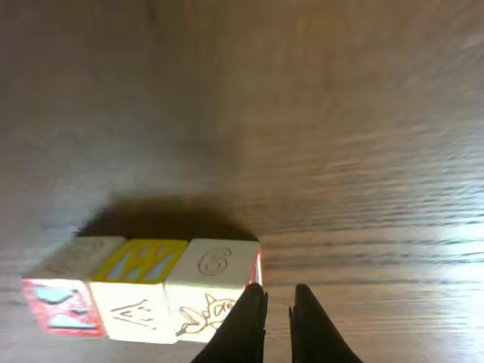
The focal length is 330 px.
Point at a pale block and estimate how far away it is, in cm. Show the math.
Location: (128, 288)
Edge pixels: (130, 340), (142, 239)
Span in the image = sqrt((142 - 130)**2 + (340 - 239)**2) = 102 px
Real span ~ 4.2 cm
Depth = focal length * real span / span in the image = 330 * 4.2 / 102 = 13.6 cm
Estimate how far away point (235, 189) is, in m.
0.14
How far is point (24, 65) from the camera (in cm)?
12.7
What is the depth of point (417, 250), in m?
0.13
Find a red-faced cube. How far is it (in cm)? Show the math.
Location: (55, 281)
Edge pixels: (57, 333), (78, 238)
Span in the image = sqrt((78 - 57)**2 + (333 - 238)**2) = 97 px
Real span ~ 4.0 cm
Depth = focal length * real span / span in the image = 330 * 4.0 / 97 = 13.6 cm
